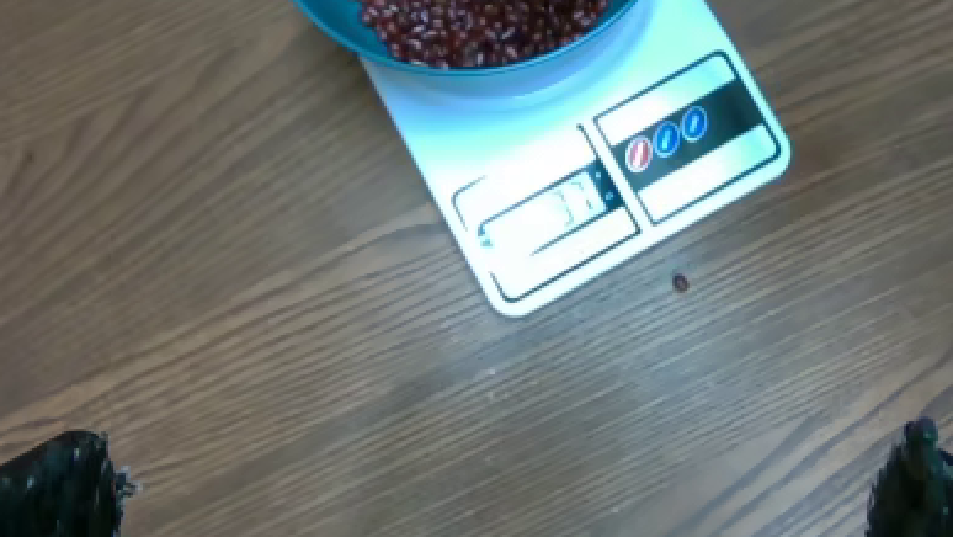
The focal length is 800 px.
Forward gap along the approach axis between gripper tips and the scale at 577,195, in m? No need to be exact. 0.25 meters.
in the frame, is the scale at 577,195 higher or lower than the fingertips The scale at 577,195 is higher in the frame.
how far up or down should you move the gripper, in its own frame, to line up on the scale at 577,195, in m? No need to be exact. You'd move 0.09 meters down.
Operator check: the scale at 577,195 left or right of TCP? For the scale at 577,195, it's right.
